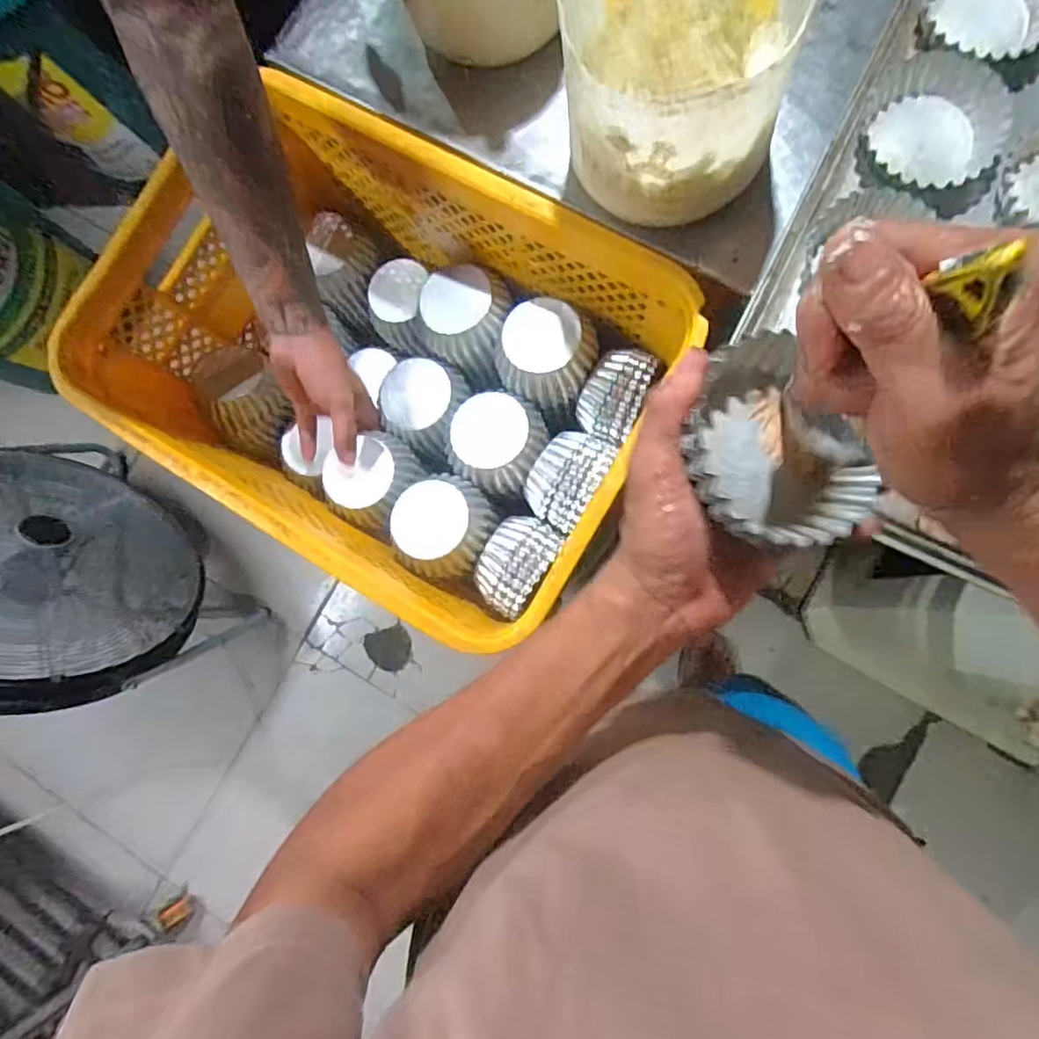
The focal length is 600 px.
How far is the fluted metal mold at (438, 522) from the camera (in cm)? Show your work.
Endpoints: (466, 481), (417, 575)
Real size ≈ 10.4 cm
Apparent size = √((466 − 417)² + (575 − 481)²) = 106 px
Depth = focal length × real size ÷ apparent size = 600 × 10.4 ÷ 106 = 58.9 cm
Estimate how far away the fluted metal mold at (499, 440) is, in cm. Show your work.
Endpoints: (516, 398), (473, 485)
Real size ≈ 9.8 cm
Apparent size = √((516 − 473)² + (485 − 398)²) = 97 px
Depth = focal length × real size ÷ apparent size = 600 × 9.8 ÷ 97 = 60.6 cm
